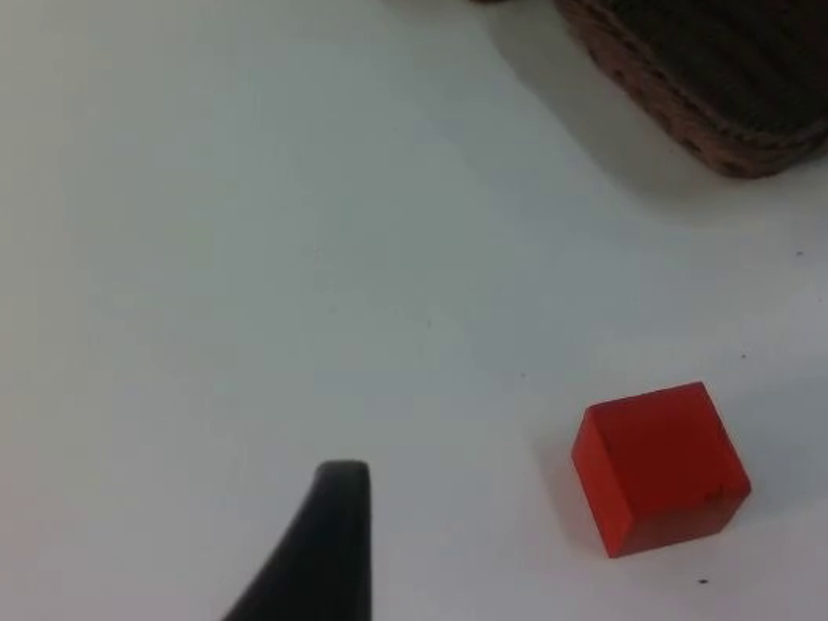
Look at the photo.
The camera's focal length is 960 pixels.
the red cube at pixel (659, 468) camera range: 0.37 m
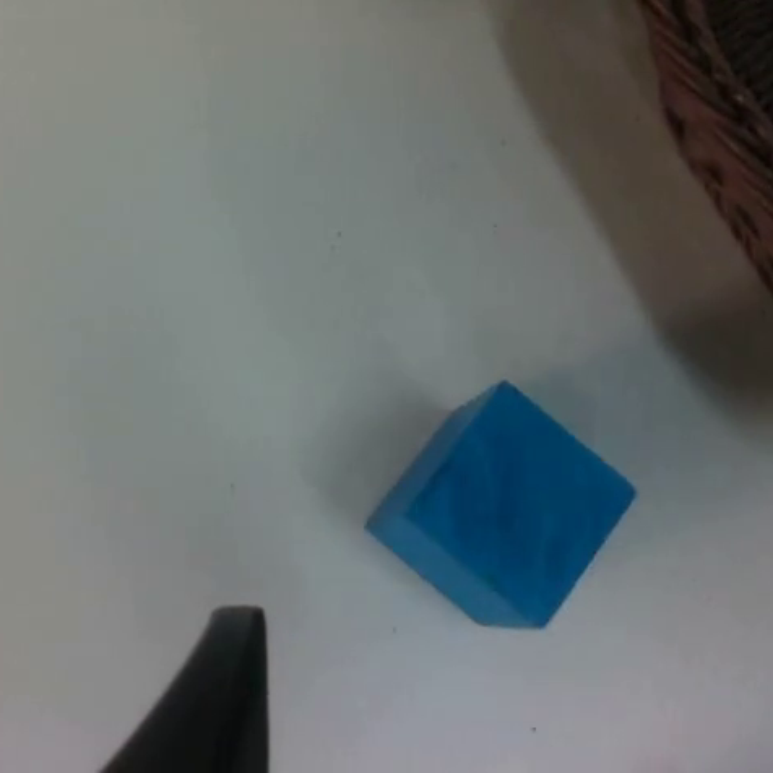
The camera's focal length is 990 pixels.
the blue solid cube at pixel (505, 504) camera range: 0.28 m
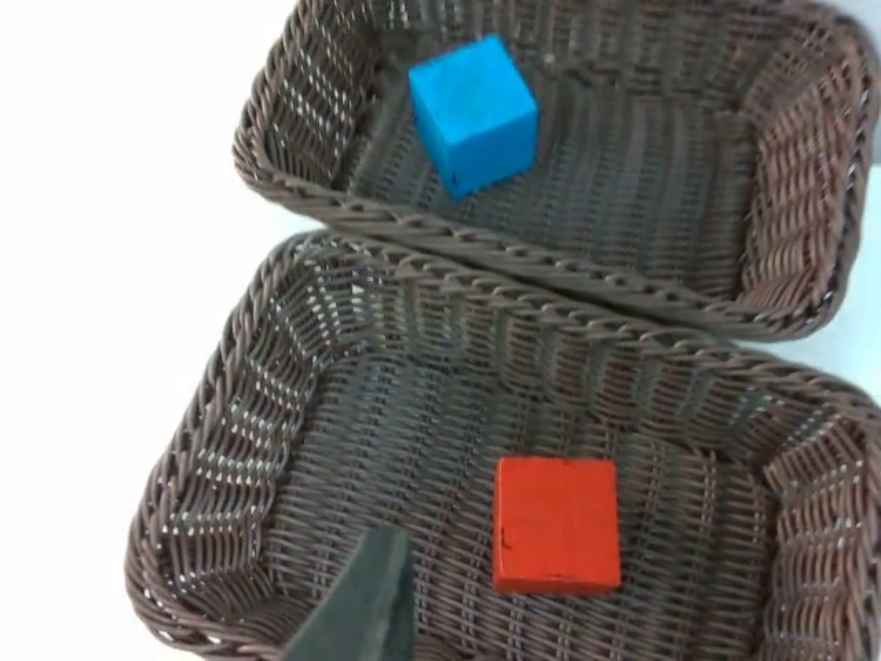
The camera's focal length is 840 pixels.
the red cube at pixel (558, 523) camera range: 0.34 m
